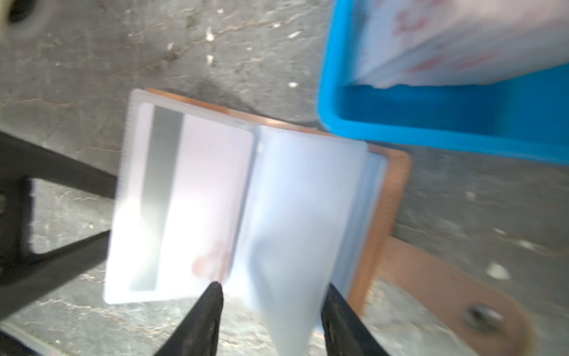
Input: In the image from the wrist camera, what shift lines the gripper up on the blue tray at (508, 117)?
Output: Right 0.109 m, up 0.070 m.
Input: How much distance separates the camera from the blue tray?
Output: Approximately 0.093 m.
